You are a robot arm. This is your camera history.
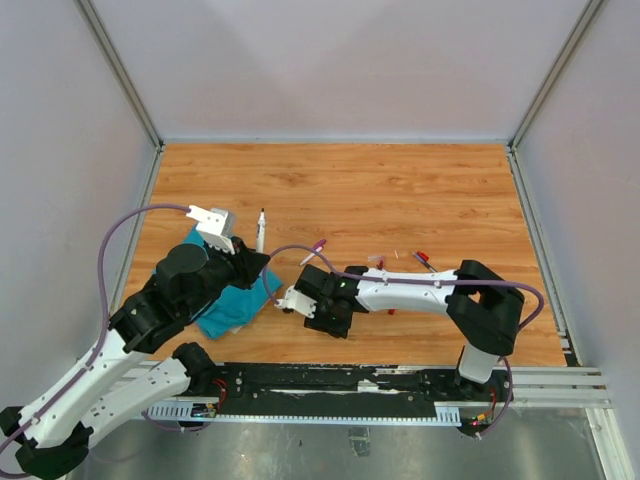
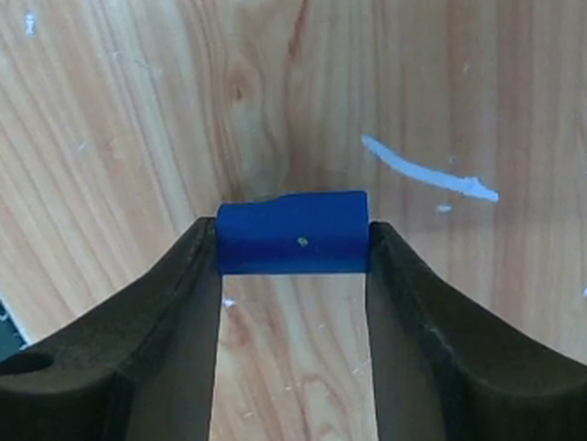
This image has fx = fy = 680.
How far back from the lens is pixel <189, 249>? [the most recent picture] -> 12.5 cm
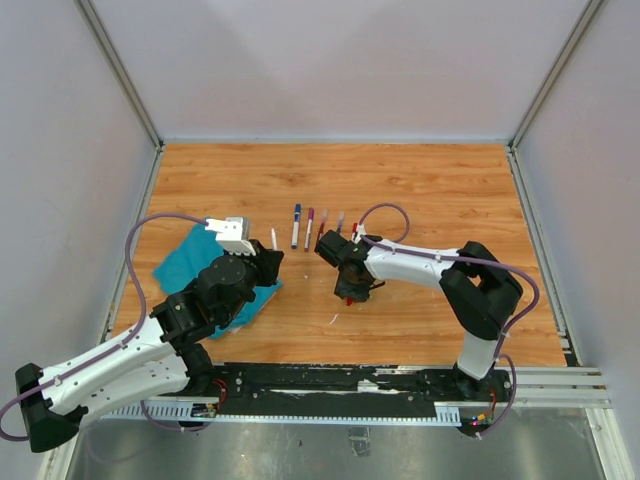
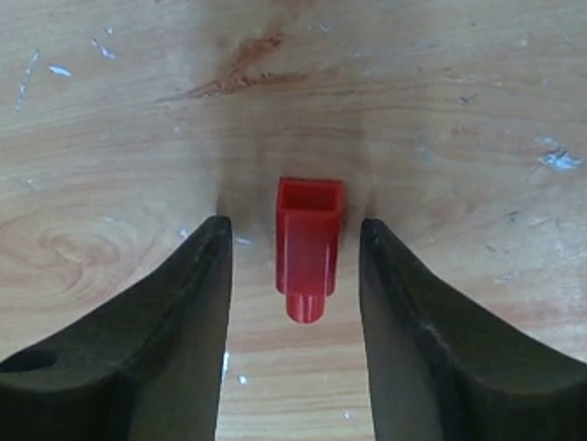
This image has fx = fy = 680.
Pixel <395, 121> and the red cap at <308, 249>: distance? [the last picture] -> 3.2 cm
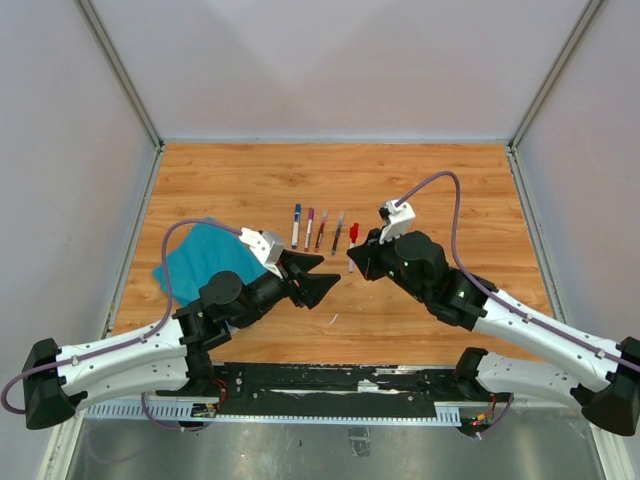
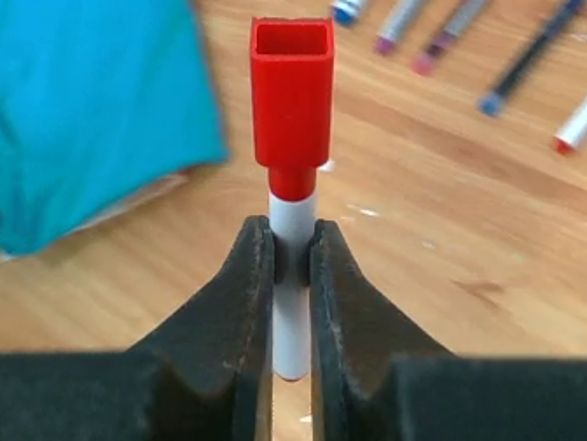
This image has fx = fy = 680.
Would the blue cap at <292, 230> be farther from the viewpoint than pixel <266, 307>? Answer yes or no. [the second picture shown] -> no
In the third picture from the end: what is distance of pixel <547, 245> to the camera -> 15.1 cm
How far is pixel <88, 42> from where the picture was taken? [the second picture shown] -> 12.8 cm
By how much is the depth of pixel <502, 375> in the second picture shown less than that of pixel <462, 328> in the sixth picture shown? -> 28.2 cm
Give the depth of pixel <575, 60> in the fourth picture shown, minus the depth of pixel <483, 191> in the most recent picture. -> -24.3 cm
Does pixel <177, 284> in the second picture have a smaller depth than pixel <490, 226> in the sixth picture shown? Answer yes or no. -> yes
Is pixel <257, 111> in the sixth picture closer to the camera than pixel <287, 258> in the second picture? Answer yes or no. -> yes
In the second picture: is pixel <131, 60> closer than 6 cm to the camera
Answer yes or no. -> no
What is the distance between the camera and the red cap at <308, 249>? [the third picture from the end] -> 14.2 cm
